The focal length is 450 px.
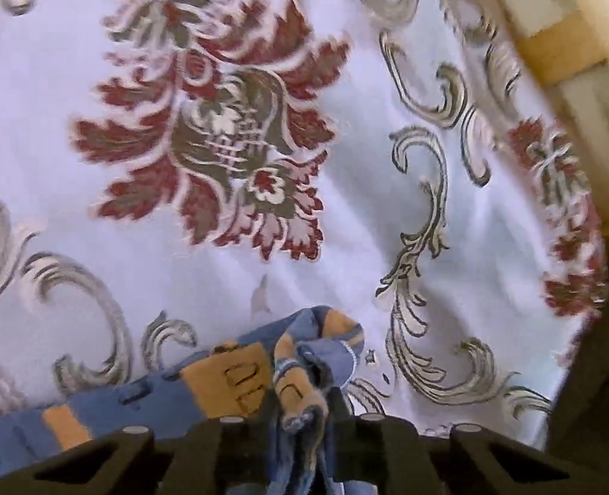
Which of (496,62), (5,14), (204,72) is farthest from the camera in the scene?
(496,62)

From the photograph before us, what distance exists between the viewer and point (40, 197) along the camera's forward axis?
20.0 centimetres

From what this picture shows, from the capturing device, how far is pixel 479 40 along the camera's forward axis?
0.335m

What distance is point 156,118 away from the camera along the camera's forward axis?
237 millimetres

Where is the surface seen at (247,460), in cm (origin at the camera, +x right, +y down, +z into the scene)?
(-1.3, 4.6, 8.7)

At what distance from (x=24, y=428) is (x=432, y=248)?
267 mm

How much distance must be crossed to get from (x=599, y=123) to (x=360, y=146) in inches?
10.15

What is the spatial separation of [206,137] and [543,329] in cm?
25.5

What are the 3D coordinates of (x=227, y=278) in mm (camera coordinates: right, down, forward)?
(-43, 17, 246)

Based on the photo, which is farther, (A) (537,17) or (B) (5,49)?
(A) (537,17)

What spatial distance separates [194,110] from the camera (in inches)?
9.79

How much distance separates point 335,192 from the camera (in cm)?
28.7

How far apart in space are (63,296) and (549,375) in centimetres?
31.1

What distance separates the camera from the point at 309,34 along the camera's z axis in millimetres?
267

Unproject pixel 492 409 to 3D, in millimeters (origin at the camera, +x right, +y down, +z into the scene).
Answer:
(134, 112, 278)

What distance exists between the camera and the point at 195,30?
24.3 cm

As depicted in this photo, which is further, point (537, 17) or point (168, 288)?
point (537, 17)

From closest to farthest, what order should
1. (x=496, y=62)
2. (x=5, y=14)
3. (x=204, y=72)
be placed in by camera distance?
(x=5, y=14) → (x=204, y=72) → (x=496, y=62)

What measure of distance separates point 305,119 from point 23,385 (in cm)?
22.2

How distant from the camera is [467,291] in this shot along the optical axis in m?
0.293

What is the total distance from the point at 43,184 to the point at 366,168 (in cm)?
19.4

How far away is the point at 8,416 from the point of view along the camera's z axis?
16.4cm

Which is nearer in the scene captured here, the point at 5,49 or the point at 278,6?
the point at 5,49
